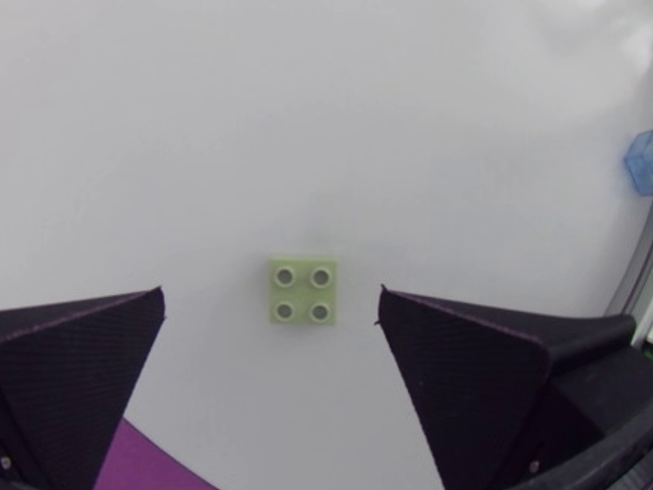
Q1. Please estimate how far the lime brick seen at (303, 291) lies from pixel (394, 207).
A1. 6.3 cm

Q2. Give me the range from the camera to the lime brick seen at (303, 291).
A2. 15.5 cm

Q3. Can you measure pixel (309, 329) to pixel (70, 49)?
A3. 24.6 cm

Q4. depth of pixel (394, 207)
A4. 17.3 cm

